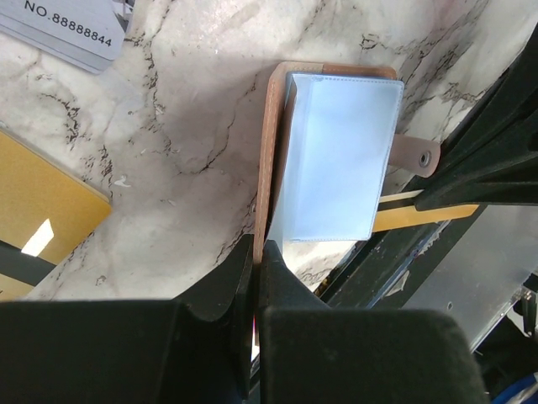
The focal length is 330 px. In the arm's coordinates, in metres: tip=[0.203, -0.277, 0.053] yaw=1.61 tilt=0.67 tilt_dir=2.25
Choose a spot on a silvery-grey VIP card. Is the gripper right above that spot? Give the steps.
Silvery-grey VIP card: at (79, 31)
Spot straight below the gripper: (220, 211)
Offset right in the picture ~ -0.049 m
Offset up in the picture ~ 0.087 m
Picture right, in the arm's axes = (cos(yaw), sin(yaw)) = (cos(1.61), sin(1.61)) = (-0.039, 0.999)
Picture up, in the arm's axes = (-sin(yaw), cos(yaw)) = (-0.999, -0.039)
Move = offset right * picture right + offset up * picture up = -0.049 * (-0.039, 0.999) + 0.087 * (-0.999, -0.039) = (-0.085, -0.052) m
Target = tip + move = (0.203, -0.277) + (-0.085, -0.052) = (0.118, -0.329) m
Distance to move = sqrt((-0.085)**2 + (-0.052)**2) = 0.100 m
Lined up (within 0.02 m)? 0.100 >= 0.02, so no
